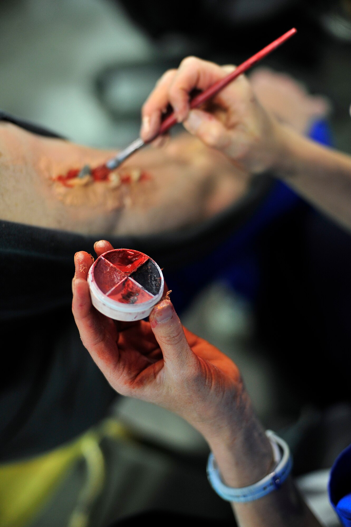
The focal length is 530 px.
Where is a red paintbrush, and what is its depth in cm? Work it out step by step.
Pixel: (201, 98)
Edge pixels: (107, 168), (296, 30)
Span in pixels = √((296 - 107)² + (168 - 30)²) = 234 px
True span ≈ 19.8 cm
Depth = focal length × true span / span in pixels = 530 × 19.8 / 234 = 44.8 cm
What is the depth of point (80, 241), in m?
0.41
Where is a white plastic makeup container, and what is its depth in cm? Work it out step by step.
Pixel: (125, 284)
Edge pixels: (88, 274), (162, 294)
Span in pixels = √((162 - 88)² + (294 - 274)²) = 77 px
True span ≈ 4.5 cm
Depth = focal length × true span / span in pixels = 530 × 4.5 / 77 = 31.0 cm
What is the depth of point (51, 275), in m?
0.40
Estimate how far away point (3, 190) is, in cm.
38.7
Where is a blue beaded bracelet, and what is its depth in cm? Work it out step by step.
Pixel: (261, 484)
Edge pixels: (215, 491), (291, 460)
Span in pixels = √((291 - 215)² + (491 - 460)²) = 82 px
True span ≈ 5.8 cm
Depth = focal length × true span / span in pixels = 530 × 5.8 / 82 = 37.5 cm
